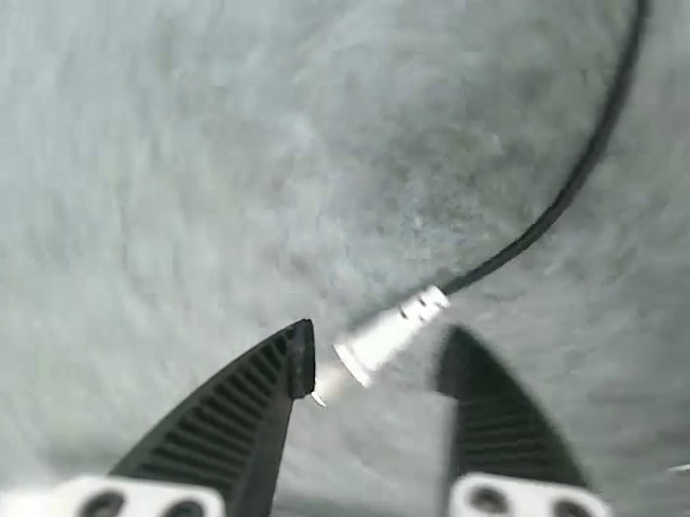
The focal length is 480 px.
What distance is the white two-prong plug @ [372, 347] from the camera at in metres? Roughly is fine.
Answer:
0.17 m.
Please tell me the depth of the point at [37, 185] as seen from the camera. (in metres) Roughly is fine.
Answer:
0.19 m.
Compare the point at [532, 404] with the point at [624, 447]: which one is closer to the camera?
Answer:
The point at [532, 404].
Find the distance between the point at [604, 206] and the camera. (in metres) Roughly is fine.
Answer:
0.16 m.
how far apart the white two-prong plug @ [372, 347] and the point at [234, 99]
(in metres) Roughly is fine.
Answer:
0.10 m.
